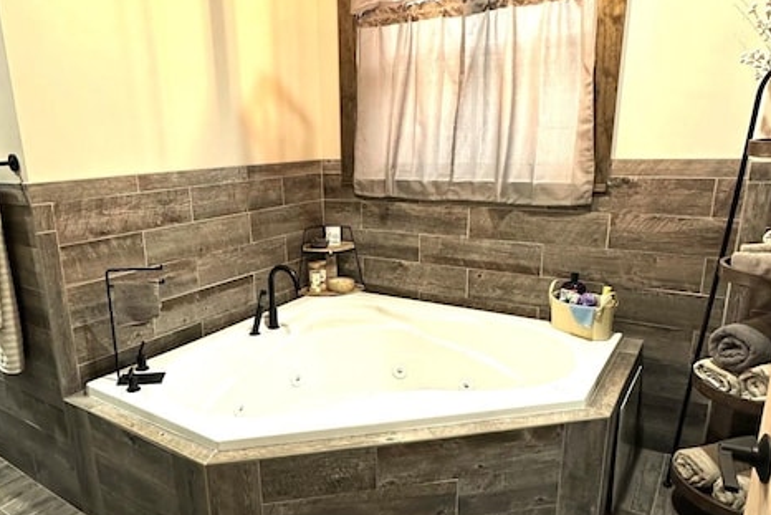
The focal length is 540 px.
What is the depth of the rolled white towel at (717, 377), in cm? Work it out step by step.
Edge pixels: (694, 363), (741, 393)
Actual size ≈ 18.9 cm
Size in the image = √((741 − 694)² + (393 − 363)²) = 56 px
Distance = focal length × actual size ÷ size in the image = 540 × 18.9 ÷ 56 = 182.2 cm
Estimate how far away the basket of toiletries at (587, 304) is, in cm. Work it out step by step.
Edge pixels: (549, 307), (617, 307)
Actual size ≈ 30.0 cm
Size in the image = 617 − 549 = 68 px
Distance = focal length × actual size ÷ size in the image = 540 × 30.0 ÷ 68 = 238.2 cm
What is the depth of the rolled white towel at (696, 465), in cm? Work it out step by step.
Edge pixels: (671, 468), (719, 468)
Actual size ≈ 17.7 cm
Size in the image = 719 − 671 = 48 px
Distance = focal length × actual size ÷ size in the image = 540 × 17.7 ÷ 48 = 199.1 cm
